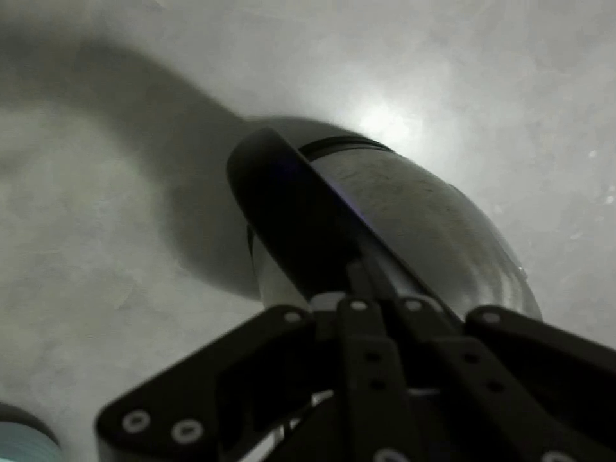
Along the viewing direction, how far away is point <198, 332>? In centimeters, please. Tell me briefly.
In this image, the depth of point <198, 332> is roughly 43.1 centimeters.
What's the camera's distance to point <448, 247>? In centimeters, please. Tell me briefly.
The camera is separated from point <448, 247> by 22.7 centimeters.
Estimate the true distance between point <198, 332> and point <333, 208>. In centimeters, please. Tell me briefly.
The distance of point <198, 332> from point <333, 208> is about 28.6 centimeters.
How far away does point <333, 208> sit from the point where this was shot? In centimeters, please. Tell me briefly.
The z-distance from the camera to point <333, 208> is 18.9 centimeters.
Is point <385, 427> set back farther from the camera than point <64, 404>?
no
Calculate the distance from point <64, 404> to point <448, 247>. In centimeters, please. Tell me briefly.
Point <64, 404> and point <448, 247> are 39.5 centimeters apart.
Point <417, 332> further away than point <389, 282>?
no
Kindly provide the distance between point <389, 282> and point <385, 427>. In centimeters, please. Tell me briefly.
In the real scene, point <389, 282> and point <385, 427> are separated by 7.3 centimeters, point to point.
